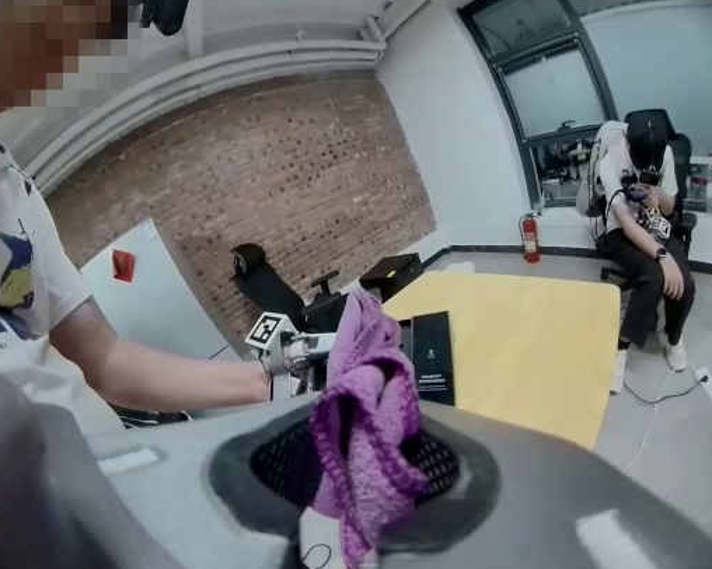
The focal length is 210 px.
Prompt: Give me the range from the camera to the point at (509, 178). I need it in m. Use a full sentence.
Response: The estimated depth of the point at (509, 178) from the camera is 1.61 metres.

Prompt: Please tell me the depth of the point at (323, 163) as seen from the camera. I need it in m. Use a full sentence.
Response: In this image, the depth of the point at (323, 163) is roughly 1.86 metres.

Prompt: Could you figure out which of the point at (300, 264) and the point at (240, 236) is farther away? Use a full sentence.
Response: Ranking the point at (300, 264) and the point at (240, 236) by depth, the farther comes out as the point at (300, 264).

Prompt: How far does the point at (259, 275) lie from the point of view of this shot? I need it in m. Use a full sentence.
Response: The point at (259, 275) is at a depth of 1.31 metres.

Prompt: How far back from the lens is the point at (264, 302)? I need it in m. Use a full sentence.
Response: The point at (264, 302) sits 1.15 metres from the camera.

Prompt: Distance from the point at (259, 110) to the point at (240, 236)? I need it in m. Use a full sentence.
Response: The vector from the point at (240, 236) to the point at (259, 110) has a length of 1.17 metres.

